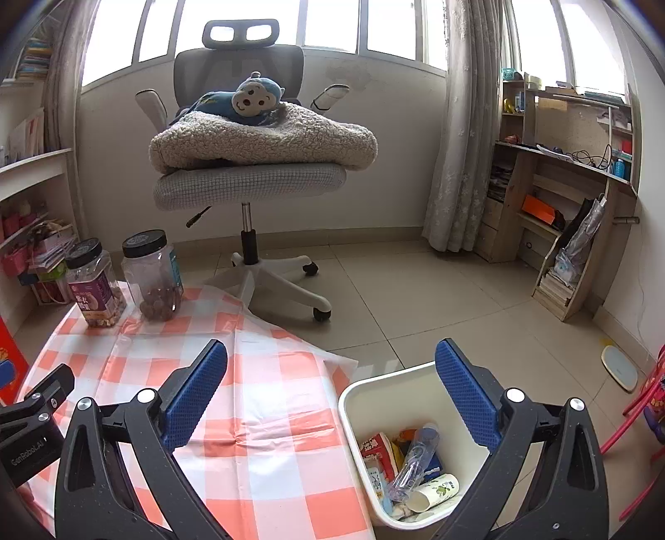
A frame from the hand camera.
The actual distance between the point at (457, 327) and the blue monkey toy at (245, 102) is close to 37 inches.
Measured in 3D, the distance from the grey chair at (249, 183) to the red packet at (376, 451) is 22 inches.
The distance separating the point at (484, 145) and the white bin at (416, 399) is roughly 51 inches.
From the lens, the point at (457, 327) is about 33 inches away.
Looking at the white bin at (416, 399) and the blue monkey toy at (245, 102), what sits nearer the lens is the white bin.
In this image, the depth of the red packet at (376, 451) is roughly 14 inches.
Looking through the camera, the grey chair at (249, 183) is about 19 inches away.
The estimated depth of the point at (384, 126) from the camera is 47 inches.
